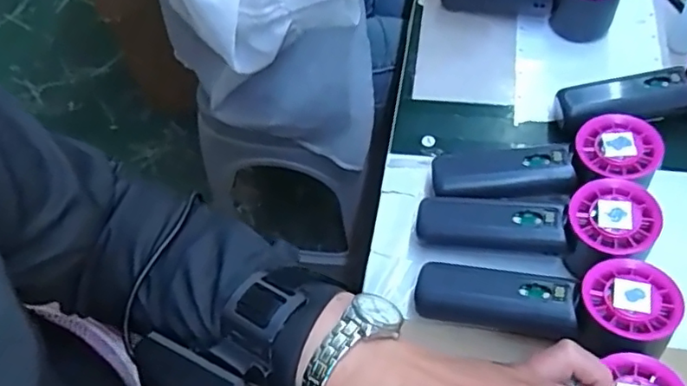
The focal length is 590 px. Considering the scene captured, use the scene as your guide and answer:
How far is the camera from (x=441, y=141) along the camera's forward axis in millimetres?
475

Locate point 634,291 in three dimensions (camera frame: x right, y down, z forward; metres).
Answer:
(0.171, 0.058, 0.327)

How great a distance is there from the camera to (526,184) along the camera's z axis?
1.331 ft

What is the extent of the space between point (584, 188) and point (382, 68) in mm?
384

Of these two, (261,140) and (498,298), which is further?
(261,140)

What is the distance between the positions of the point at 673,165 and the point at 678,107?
4.5cm

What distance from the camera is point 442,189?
1.380 feet

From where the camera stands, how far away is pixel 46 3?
1762 millimetres

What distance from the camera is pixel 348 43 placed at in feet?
2.168

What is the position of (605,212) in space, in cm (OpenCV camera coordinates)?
(16.8, 1.3, 36.0)

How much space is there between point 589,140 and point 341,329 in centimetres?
23.1

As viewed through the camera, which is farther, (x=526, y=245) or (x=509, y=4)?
(x=509, y=4)

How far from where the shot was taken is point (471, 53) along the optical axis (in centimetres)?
53.1

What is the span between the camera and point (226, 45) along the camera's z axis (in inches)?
22.24

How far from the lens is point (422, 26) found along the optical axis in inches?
21.98

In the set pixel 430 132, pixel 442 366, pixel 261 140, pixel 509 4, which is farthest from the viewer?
pixel 261 140

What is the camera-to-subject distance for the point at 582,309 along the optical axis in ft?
1.079

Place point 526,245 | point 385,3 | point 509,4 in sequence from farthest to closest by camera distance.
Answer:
point 385,3, point 509,4, point 526,245

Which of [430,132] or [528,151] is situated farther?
[430,132]

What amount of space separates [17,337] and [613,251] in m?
0.313

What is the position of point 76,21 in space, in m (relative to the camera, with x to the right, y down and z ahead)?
(-0.730, -0.473, 1.744)

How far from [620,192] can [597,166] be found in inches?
1.02

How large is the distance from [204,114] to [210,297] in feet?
2.096
